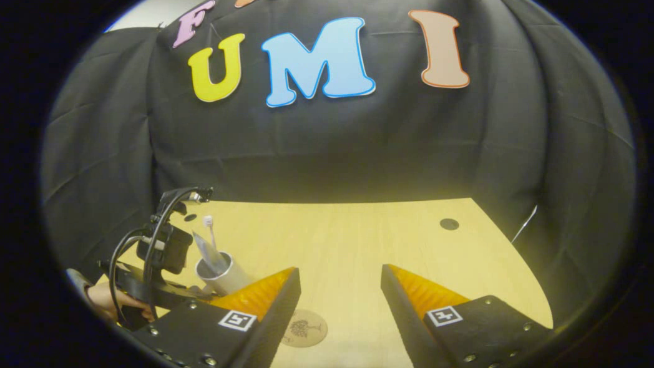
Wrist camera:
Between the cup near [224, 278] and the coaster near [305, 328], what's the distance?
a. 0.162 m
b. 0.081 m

a. 0.162 m

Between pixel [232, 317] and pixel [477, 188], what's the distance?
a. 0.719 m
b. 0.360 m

a. 0.719 m

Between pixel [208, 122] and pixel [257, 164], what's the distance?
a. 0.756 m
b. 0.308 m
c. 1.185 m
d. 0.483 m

b. 0.308 m

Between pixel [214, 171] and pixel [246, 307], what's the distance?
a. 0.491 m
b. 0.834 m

b. 0.834 m

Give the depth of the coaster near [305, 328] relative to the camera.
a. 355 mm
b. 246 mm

b. 246 mm

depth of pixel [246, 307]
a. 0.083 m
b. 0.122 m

a. 0.083 m

